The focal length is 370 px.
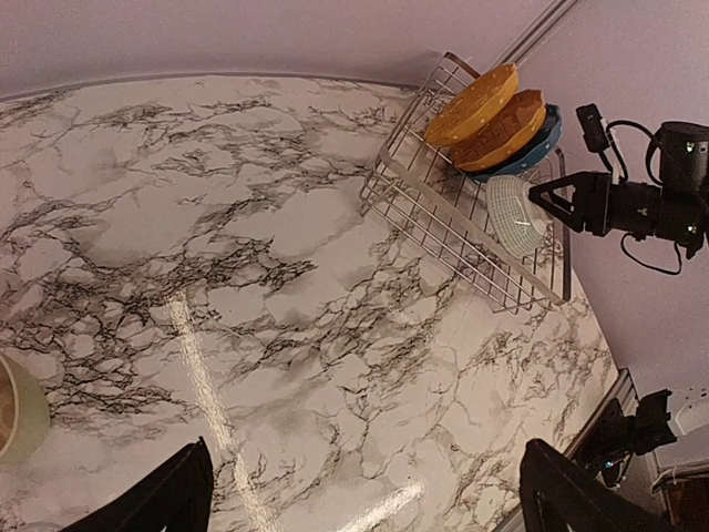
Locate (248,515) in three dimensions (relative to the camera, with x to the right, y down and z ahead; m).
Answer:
(-0.098, 0.211, 0.269)

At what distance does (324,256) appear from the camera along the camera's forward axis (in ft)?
1.38

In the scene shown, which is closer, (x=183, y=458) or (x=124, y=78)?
(x=183, y=458)

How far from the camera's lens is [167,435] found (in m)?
0.27

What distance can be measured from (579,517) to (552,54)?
2.853 feet

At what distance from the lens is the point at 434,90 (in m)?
0.73

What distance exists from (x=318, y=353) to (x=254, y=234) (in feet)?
0.47

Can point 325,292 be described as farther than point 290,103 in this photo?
No

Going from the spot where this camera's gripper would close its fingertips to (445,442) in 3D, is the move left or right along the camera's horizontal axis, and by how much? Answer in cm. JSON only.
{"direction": "right", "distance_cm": 9.5}

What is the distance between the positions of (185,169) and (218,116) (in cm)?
9.9

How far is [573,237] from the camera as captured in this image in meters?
0.72

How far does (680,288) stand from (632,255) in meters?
0.12

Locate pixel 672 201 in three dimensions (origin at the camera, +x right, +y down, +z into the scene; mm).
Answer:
(315, -73, 283)

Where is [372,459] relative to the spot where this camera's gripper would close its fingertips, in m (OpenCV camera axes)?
(0.010, 0.133, 0.251)

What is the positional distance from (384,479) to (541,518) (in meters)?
0.30

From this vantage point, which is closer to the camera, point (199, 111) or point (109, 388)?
point (109, 388)

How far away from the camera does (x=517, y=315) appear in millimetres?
540

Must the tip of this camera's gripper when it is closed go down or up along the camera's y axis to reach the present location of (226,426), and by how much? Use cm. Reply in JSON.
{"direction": "down", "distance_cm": 8.1}

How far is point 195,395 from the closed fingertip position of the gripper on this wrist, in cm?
25.5

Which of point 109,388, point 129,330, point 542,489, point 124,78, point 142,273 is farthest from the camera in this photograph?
point 124,78

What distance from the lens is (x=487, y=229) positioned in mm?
577

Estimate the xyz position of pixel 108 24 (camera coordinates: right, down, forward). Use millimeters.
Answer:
(-313, -306, 316)

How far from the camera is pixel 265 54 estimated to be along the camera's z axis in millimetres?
492

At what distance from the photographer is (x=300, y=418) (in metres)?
0.33

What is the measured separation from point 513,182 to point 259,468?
1.383 feet

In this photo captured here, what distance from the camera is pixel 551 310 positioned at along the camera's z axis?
1.941ft

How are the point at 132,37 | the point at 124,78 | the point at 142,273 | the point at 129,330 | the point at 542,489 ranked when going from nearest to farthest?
the point at 542,489 → the point at 129,330 → the point at 142,273 → the point at 132,37 → the point at 124,78
